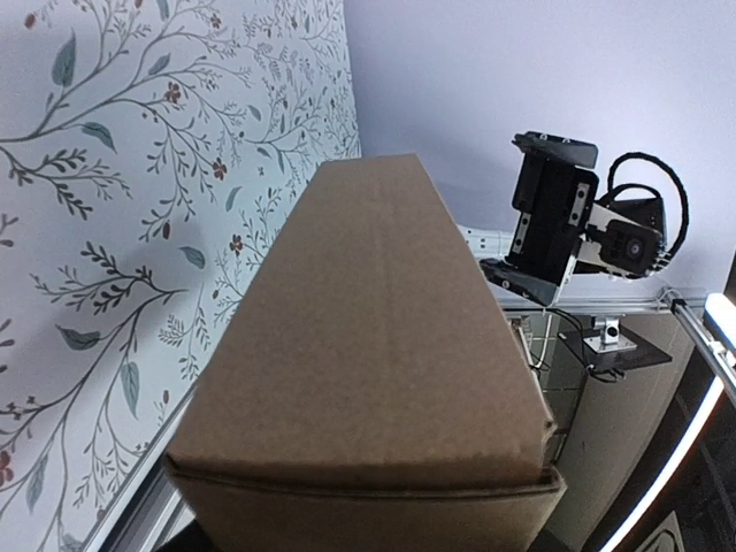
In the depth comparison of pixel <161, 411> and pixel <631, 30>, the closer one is pixel <161, 411>.
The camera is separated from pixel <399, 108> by 72cm.
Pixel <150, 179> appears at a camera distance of 21cm.
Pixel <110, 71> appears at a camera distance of 16cm.
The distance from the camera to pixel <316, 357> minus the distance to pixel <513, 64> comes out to -57cm.
